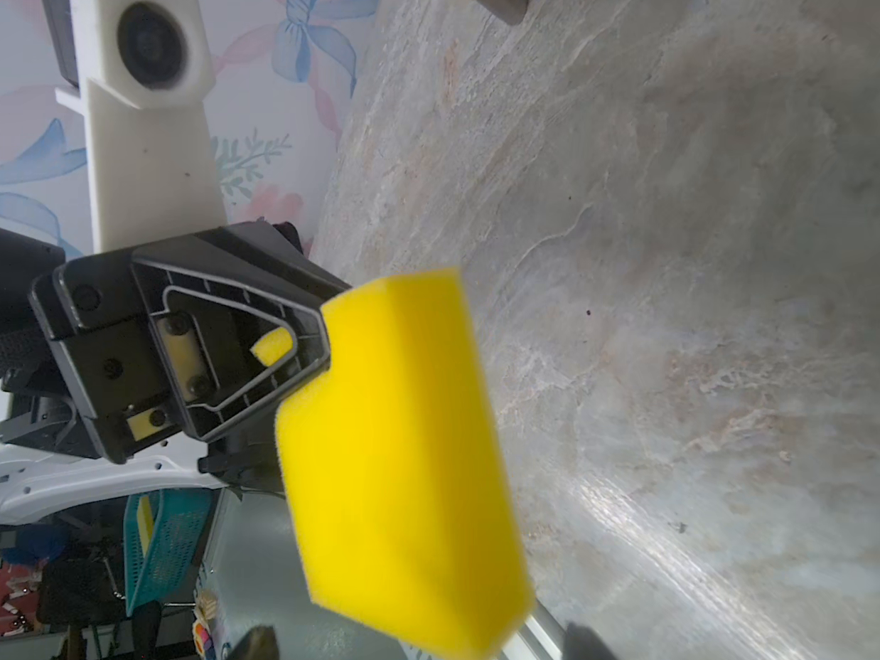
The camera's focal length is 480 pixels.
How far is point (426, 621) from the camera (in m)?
0.117
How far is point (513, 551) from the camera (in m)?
0.115
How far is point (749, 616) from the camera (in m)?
0.225
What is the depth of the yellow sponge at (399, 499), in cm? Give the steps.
Real size ~ 8.4 cm
Edge pixels: (351, 290), (435, 653)
Apparent size = sqrt((435 - 351)**2 + (653 - 290)**2) = 373 px
Depth = focal length * real size / apparent size = 480 * 8.4 / 373 = 10.8 cm
